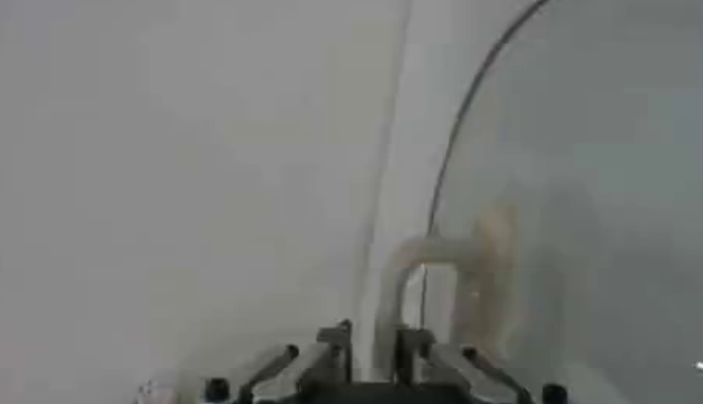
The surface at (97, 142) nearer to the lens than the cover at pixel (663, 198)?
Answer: no
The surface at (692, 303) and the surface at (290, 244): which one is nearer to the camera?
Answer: the surface at (692, 303)
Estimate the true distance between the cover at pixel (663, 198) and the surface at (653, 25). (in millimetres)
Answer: 65 mm
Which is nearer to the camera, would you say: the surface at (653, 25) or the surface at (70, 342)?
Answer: the surface at (653, 25)
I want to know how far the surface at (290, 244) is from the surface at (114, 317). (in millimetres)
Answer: 198 mm
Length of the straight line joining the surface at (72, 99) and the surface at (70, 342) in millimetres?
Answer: 251 mm
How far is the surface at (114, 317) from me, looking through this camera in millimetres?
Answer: 530 mm
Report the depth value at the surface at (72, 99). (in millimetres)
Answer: 467 mm
